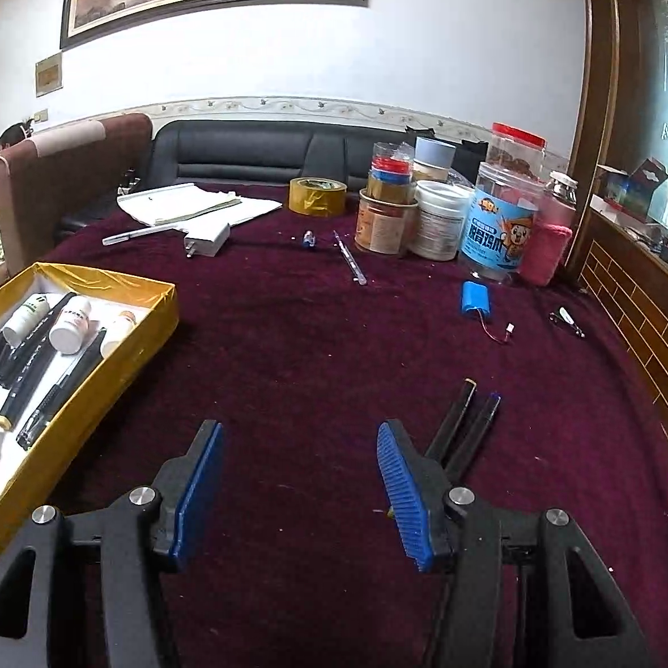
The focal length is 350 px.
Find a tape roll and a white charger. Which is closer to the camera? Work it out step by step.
Tape roll: pixel (317, 195), depth ~ 57.2 cm
White charger: pixel (207, 239), depth ~ 43.4 cm
Compare the depths: 43.4 < 57.2
Answer: white charger
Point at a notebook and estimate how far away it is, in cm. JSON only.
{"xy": [176, 201], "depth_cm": 61.6}
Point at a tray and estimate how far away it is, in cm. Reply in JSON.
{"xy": [68, 439], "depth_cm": 18.9}
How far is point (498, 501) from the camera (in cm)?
19.7
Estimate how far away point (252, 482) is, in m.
0.208
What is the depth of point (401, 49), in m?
1.150
